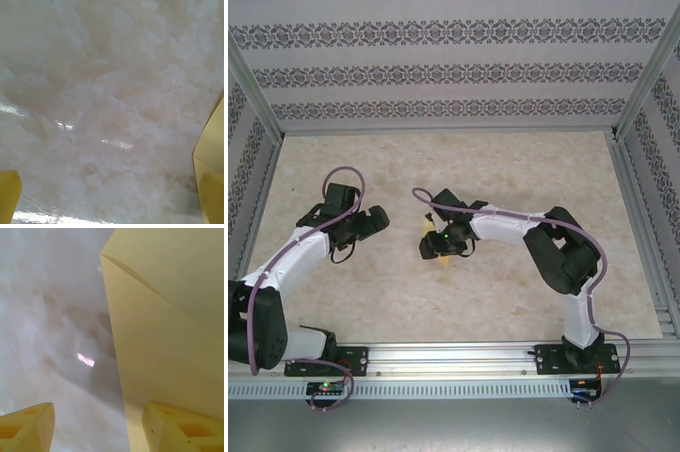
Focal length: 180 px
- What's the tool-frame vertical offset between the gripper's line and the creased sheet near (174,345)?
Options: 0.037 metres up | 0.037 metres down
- 0.037 metres up
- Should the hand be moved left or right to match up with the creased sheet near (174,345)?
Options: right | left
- right
